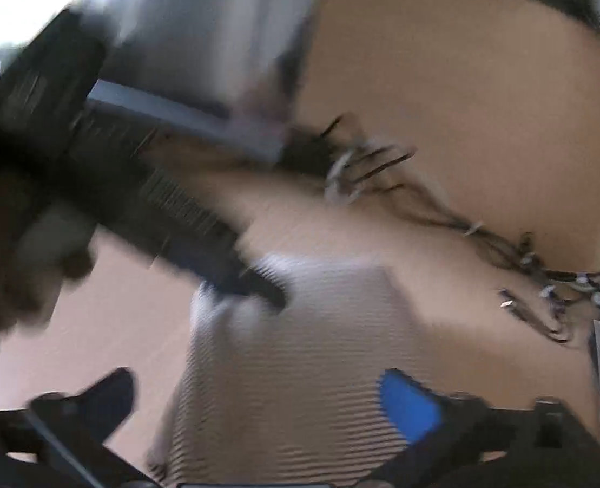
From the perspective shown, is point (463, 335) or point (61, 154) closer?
point (61, 154)

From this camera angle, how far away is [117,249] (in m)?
0.34

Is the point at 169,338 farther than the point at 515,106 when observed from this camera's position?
No

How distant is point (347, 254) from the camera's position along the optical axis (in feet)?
1.27

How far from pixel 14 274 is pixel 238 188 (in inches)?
12.59

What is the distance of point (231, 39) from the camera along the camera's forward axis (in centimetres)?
29.3

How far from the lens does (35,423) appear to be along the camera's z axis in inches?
2.58

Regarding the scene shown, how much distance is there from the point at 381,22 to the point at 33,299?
426mm

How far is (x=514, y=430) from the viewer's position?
7.1 cm

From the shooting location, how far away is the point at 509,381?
0.985 ft

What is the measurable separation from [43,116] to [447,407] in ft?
0.58

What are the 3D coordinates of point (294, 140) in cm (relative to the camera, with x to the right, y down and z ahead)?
(-0.5, -12.6, 48.4)

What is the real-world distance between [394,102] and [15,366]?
0.45m

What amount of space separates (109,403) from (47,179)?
0.10 metres

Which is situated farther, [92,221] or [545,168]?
[545,168]

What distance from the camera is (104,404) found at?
0.09m

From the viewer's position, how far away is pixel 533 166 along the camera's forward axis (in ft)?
1.30

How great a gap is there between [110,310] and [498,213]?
1.381ft

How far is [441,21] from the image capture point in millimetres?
370

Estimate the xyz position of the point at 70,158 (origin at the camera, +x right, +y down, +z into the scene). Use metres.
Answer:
(-0.090, -0.036, 0.139)

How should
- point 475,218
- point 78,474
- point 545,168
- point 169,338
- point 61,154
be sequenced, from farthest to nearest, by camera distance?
point 475,218 > point 545,168 > point 169,338 > point 61,154 > point 78,474

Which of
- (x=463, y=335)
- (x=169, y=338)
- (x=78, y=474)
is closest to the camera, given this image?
(x=78, y=474)

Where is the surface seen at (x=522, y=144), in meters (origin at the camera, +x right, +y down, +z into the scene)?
(0.248, -0.113, 0.392)
